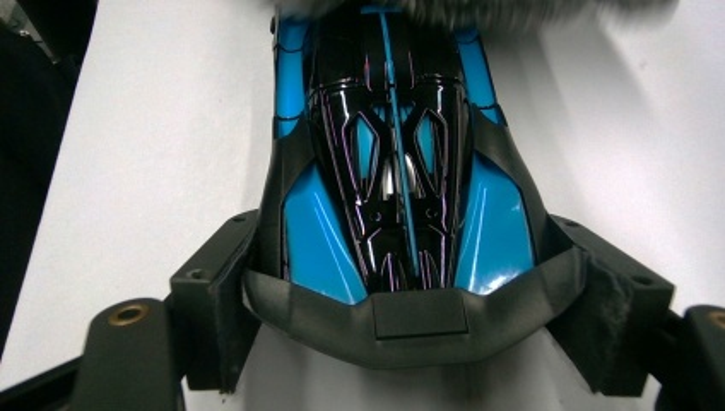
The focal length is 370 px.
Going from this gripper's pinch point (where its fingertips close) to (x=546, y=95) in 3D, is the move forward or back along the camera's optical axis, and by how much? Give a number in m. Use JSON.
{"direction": "forward", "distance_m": 0.022}

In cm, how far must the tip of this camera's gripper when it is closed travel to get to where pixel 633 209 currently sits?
7.6

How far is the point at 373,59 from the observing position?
0.290ft

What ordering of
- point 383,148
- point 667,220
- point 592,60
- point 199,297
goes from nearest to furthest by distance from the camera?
point 199,297 < point 383,148 < point 667,220 < point 592,60

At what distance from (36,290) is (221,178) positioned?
58 mm

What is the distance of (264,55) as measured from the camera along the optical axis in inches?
5.62

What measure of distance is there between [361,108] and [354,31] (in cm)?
2.4

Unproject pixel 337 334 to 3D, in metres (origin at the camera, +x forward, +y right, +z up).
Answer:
(0.060, -0.004, -0.021)

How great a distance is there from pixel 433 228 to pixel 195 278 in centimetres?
4.5

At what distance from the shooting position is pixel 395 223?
2.98 inches

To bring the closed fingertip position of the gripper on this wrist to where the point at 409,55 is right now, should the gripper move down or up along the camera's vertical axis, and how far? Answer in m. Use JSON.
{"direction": "up", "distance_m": 0.043}

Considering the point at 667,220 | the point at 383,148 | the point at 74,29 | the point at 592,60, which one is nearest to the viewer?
the point at 383,148

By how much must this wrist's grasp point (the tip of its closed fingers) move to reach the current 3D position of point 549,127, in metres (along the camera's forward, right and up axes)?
(0.015, 0.056, 0.033)

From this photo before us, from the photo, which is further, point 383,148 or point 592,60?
point 592,60

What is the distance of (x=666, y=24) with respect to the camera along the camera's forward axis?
0.494 ft

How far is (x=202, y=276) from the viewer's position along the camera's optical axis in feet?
0.20

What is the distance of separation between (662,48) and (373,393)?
16.6 cm

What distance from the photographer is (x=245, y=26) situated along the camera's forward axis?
0.15 meters

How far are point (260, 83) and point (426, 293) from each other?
0.350 ft

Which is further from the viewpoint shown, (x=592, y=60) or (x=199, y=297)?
(x=592, y=60)

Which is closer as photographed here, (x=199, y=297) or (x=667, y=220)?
(x=199, y=297)

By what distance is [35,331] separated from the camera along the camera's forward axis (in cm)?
9.9

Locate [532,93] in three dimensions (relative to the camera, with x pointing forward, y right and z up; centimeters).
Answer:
(13.5, 6.2, 4.1)

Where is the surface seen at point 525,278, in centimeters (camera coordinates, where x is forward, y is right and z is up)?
(6.6, 2.9, -1.3)

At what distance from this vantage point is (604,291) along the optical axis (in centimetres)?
6.4

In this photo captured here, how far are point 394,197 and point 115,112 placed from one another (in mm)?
113

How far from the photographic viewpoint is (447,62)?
0.09m
